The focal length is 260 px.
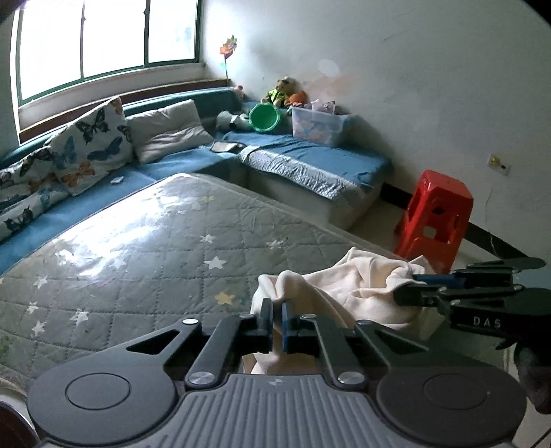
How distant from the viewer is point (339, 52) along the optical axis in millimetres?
1444

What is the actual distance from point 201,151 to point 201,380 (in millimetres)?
1615

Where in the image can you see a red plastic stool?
(434, 217)

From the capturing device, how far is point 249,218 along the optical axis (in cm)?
40.4

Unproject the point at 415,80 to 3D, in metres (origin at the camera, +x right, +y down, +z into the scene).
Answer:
(0.900, -1.056, 1.240)

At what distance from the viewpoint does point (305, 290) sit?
166 millimetres

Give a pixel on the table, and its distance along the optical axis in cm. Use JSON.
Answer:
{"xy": [145, 248], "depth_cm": 33.1}

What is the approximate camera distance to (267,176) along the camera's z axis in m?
1.518

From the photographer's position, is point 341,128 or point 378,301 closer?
point 378,301

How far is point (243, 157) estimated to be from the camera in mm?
1535

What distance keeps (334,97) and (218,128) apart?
3.111 feet

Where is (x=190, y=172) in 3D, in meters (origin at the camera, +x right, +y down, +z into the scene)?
(-0.478, -0.391, 1.325)

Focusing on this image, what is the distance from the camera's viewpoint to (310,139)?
1730 millimetres

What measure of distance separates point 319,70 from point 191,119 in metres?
1.048

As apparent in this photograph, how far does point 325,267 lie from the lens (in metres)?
0.326

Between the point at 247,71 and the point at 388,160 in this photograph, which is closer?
the point at 388,160

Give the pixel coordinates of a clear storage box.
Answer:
(320, 126)

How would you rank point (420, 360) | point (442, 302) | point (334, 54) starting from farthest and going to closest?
point (334, 54) > point (442, 302) > point (420, 360)

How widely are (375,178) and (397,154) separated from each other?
1.326 feet

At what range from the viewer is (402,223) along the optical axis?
142.0cm
